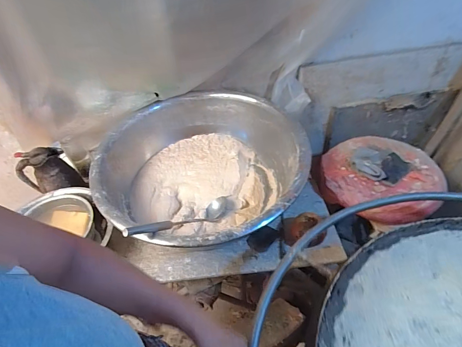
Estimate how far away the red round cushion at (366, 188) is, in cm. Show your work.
Edges: (321, 157), (442, 203)
Real span ≈ 38.3 cm
Apparent span = √((442 − 321)² + (203 − 157)²) = 129 px
Focal length ≈ 300 px
Depth = focal length × real span / apparent span = 300 × 38.3 / 129 = 89.1 cm
